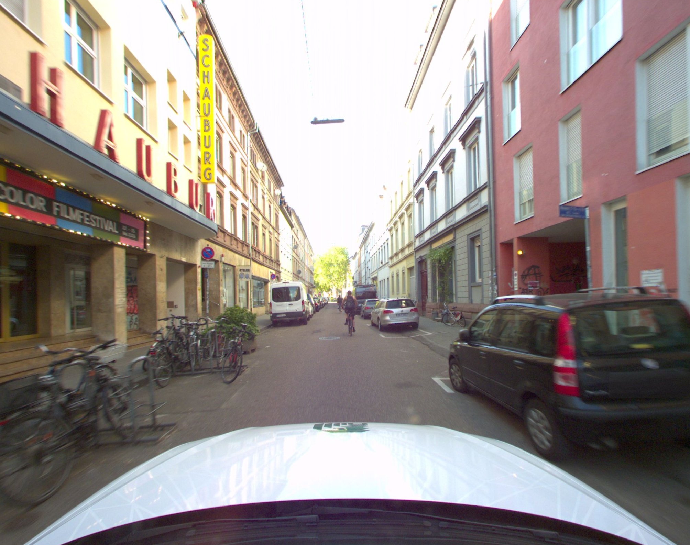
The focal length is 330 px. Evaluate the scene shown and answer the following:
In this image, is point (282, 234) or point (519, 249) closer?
point (519, 249)

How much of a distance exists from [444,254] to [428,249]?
410cm

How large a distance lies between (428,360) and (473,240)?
779cm

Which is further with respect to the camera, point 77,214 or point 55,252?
point 55,252

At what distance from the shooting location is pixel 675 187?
596 centimetres

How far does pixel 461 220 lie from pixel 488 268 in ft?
9.93

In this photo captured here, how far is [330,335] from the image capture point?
41.6ft

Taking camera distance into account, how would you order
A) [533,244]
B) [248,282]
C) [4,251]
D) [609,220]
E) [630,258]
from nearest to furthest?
[630,258] < [609,220] < [4,251] < [533,244] < [248,282]

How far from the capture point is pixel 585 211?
7.62 m

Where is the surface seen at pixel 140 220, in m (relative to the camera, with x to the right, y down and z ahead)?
(-6.39, -1.58, 10.35)

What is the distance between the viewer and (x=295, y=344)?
1094 cm

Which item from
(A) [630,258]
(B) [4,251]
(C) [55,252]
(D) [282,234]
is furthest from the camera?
(D) [282,234]

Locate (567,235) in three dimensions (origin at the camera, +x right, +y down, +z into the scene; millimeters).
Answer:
(7007, -1113, 10834)

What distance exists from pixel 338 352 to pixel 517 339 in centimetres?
559

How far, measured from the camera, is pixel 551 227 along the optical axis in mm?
9483

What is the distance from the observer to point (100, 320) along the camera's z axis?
8825mm

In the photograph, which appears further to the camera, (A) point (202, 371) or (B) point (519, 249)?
(B) point (519, 249)

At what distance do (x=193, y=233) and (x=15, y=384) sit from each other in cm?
1168

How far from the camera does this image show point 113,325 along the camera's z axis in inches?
348

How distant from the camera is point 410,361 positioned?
7798mm

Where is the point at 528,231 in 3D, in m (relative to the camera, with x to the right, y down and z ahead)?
(5.40, -1.16, 10.10)

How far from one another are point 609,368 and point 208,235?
1381 centimetres

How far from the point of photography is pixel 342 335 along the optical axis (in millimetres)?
12797
